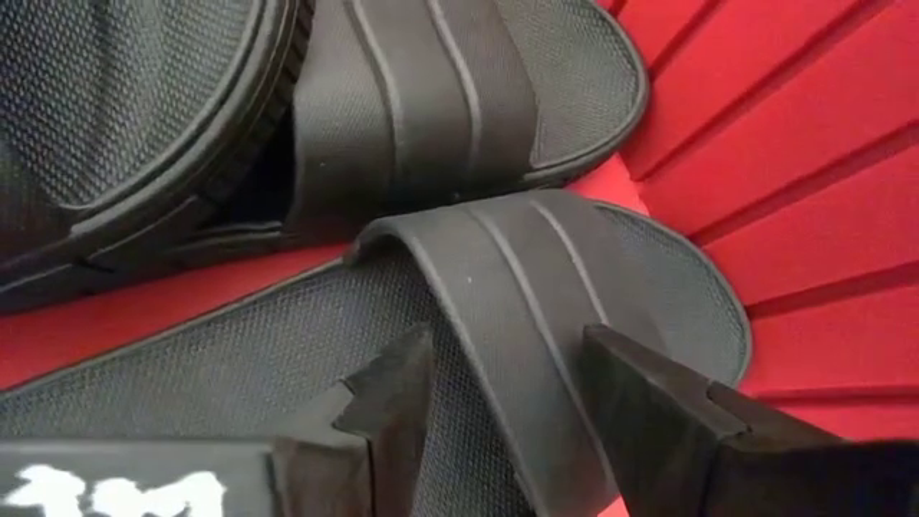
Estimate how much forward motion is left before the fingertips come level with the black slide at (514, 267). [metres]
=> The black slide at (514, 267) is 0.006 metres ahead.
